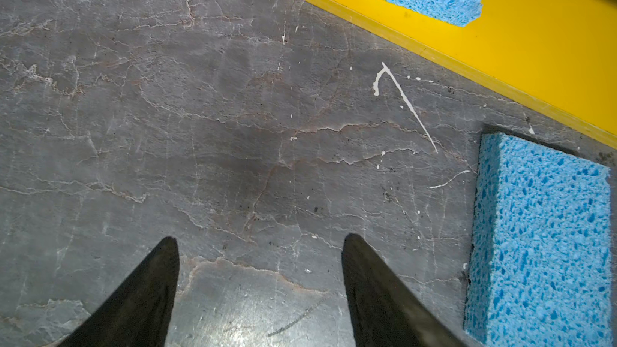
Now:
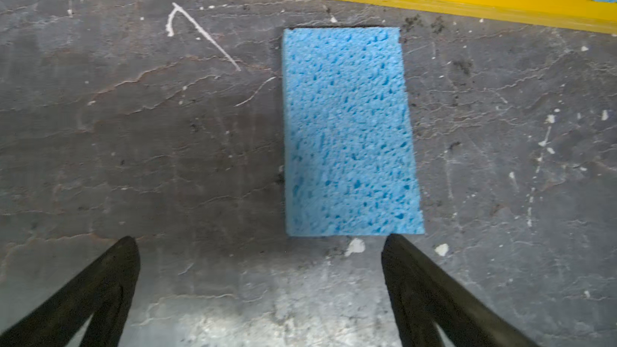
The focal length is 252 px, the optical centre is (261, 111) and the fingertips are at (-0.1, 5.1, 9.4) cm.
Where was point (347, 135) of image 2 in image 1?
[549, 261]
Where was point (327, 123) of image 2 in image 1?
[531, 243]
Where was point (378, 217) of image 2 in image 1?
out of view
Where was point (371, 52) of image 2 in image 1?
[581, 184]
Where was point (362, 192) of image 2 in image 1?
[558, 325]
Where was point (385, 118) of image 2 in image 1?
[587, 257]
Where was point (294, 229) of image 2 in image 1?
[491, 342]
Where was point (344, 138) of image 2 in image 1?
[546, 263]
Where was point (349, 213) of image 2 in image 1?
[543, 342]
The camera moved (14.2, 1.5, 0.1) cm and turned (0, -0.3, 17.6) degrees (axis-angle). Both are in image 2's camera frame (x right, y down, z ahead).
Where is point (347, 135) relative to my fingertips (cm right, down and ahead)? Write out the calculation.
Match in image 1: (549, 261)
Lens distortion: small
Corrected for the turn = (549, 261) rotated by (0, 0.3, -17.6) degrees = (584, 167)
Parallax in x = 584 - 347 = 237 px
Pixels from centre = 584 - 261 = 323 px
Depth = (focal length * move right - pixels from centre * move ahead) / parallax = (252 * 14.2 - 323 * 0.1) / 237 = (3578.4 - 32.3) / 237 = 3546.1 / 237 = 15.0 cm
Right of the camera = (x - centre x) * depth / focal length = (347 - 261) * 15.0 / 252 = 5.1 cm
Down from the camera = (y - centre y) * depth / focal length = (135 - 111) * 15.0 / 252 = 1.4 cm
From the fingertips = (right, down, depth) - fingertips = (5.1, 1.4, 15.0) - (-0.1, 5.1, 9.4) = (5.2, -3.7, 5.6) cm
Between the fingers? no
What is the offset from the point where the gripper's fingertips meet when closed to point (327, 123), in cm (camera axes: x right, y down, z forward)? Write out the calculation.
Match in image 1: (531, 243)
Lens distortion: small
Corrected for the turn = (531, 243) rotated by (0, 0.3, -17.6) degrees = (561, 155)
Parallax in x = 561 - 327 = 234 px
Pixels from centre = 561 - 261 = 300 px
Depth = (focal length * move right - pixels from centre * move ahead) / parallax = (252 * 14.2 - 300 * 0.1) / 234 = (3578.4 - 30) / 234 = 3548.4 / 234 = 15.2 cm
Right of the camera = (x - centre x) * depth / focal length = (327 - 261) * 15.2 / 252 = 4.0 cm
Down from the camera = (y - centre y) * depth / focal length = (123 - 111) * 15.2 / 252 = 0.7 cm
From the fingertips = (right, down, depth) - fingertips = (4.0, 0.7, 15.2) - (-0.1, 5.1, 9.4) = (4.1, -4.4, 5.8) cm
Between the fingers? no
